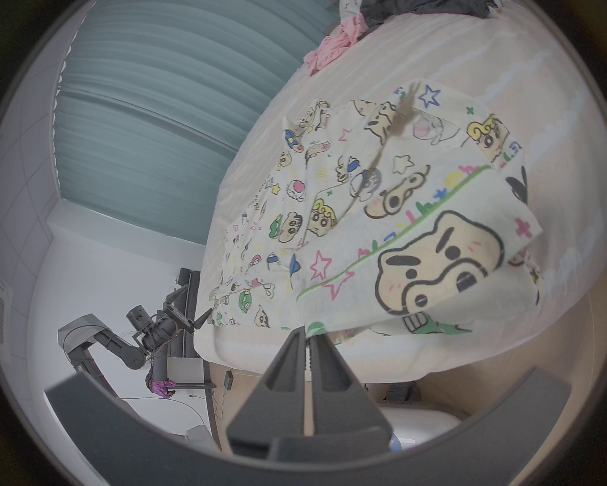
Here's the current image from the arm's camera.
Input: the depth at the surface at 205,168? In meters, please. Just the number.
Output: 1.443
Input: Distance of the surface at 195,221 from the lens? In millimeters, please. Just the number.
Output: 1946
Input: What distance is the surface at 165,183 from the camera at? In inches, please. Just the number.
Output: 55.2
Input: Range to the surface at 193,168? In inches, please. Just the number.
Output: 54.9
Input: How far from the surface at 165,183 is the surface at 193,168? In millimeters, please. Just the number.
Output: 405
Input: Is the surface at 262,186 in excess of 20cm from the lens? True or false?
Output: True
